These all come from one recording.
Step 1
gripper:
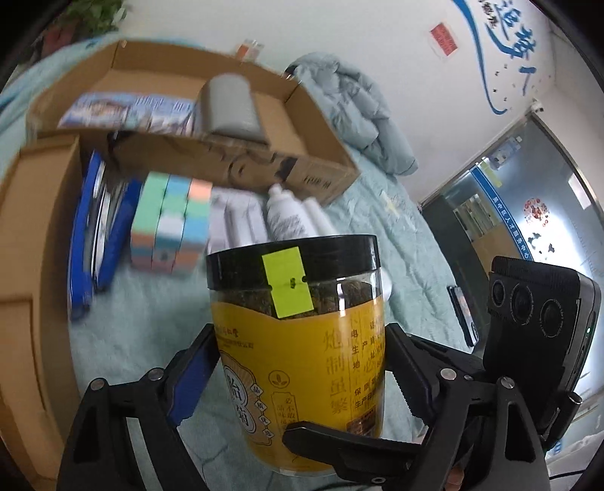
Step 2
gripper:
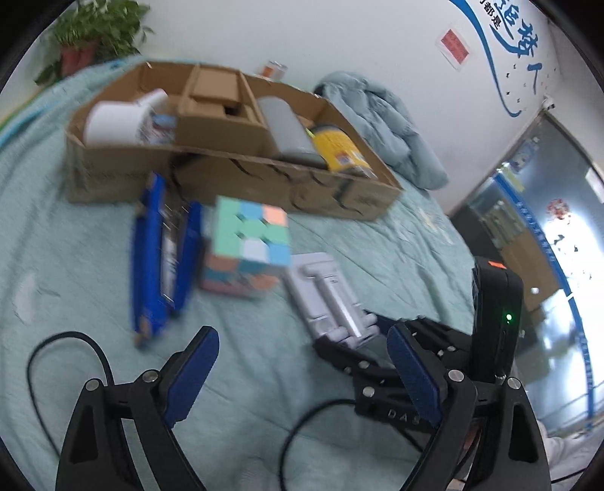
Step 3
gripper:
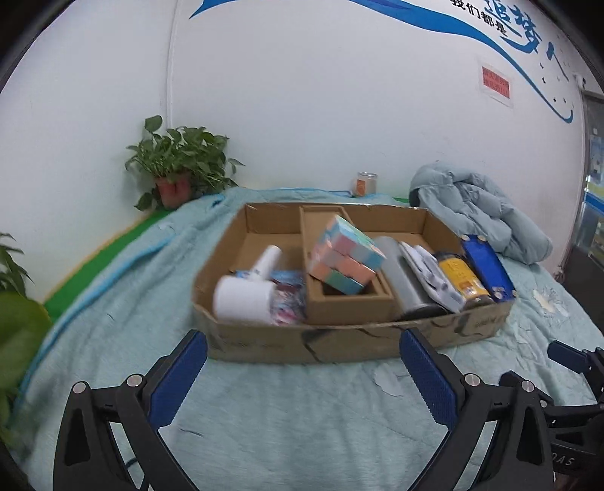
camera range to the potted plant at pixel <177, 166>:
26.4 inches
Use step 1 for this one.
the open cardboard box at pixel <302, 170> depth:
11.0 inches
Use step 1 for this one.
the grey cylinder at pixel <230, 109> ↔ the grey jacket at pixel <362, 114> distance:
20.2 inches
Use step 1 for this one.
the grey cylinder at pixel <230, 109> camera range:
8.4 inches
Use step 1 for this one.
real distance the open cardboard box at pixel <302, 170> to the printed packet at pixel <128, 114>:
9.6 inches
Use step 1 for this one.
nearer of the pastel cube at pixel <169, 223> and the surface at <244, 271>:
The surface at <244, 271>
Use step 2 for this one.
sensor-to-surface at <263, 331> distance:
7.4 inches
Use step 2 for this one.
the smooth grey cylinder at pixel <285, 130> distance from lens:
9.5 inches
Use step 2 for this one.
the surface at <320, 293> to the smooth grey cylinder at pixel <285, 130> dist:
7.4 inches
